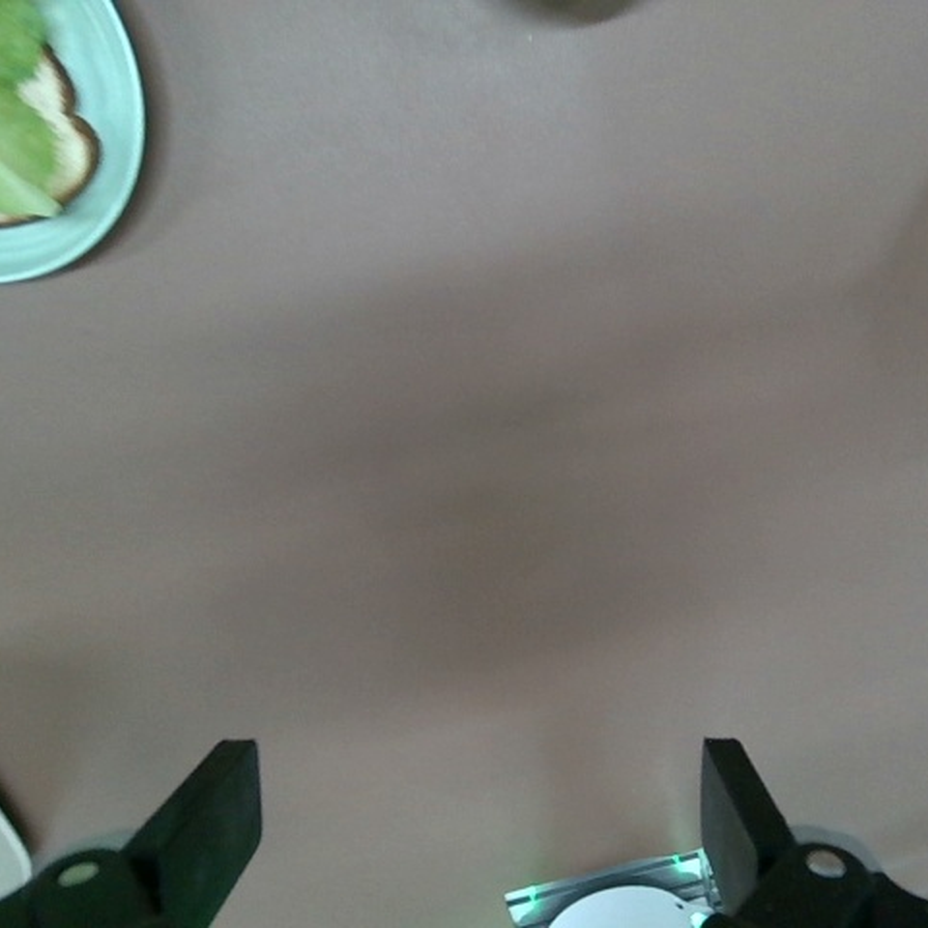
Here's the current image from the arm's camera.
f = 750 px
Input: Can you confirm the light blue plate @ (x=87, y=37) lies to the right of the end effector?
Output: no
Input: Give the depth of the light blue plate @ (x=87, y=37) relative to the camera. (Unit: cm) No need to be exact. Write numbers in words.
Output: thirty-eight centimetres
